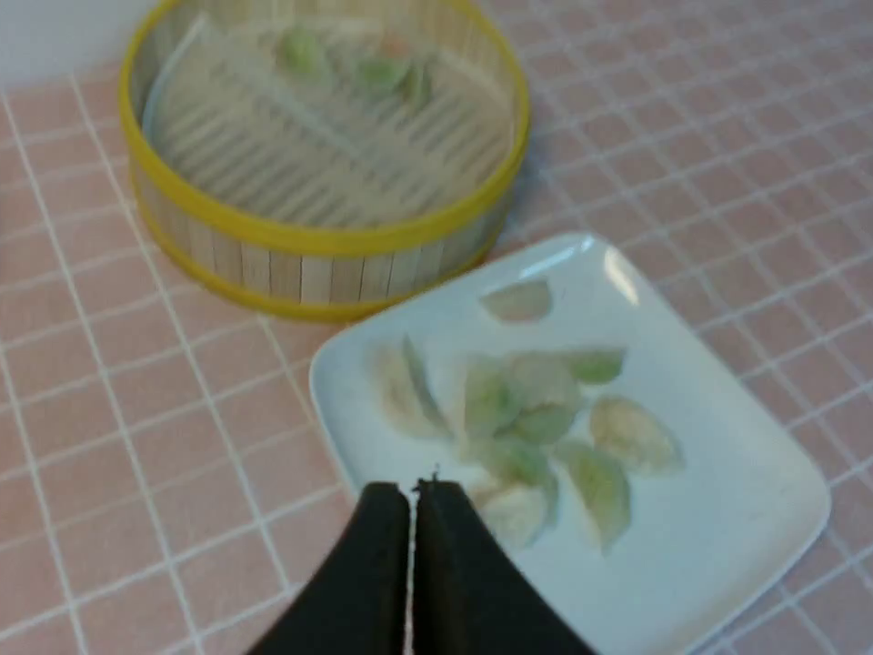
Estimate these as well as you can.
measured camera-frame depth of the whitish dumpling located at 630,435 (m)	0.476
